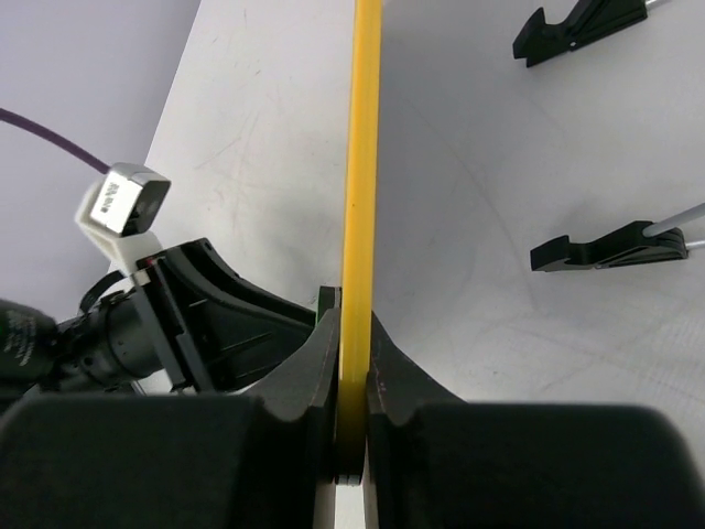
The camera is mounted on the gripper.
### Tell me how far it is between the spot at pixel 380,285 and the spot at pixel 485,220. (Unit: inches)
3.8

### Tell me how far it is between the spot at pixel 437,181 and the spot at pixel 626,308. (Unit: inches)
6.1

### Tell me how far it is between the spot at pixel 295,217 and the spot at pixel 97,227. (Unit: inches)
7.8

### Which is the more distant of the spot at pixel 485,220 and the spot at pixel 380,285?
spot at pixel 380,285

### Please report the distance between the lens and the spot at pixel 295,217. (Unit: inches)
17.1

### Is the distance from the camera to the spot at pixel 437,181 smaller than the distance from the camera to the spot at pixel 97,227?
no

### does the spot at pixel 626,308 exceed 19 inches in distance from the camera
no

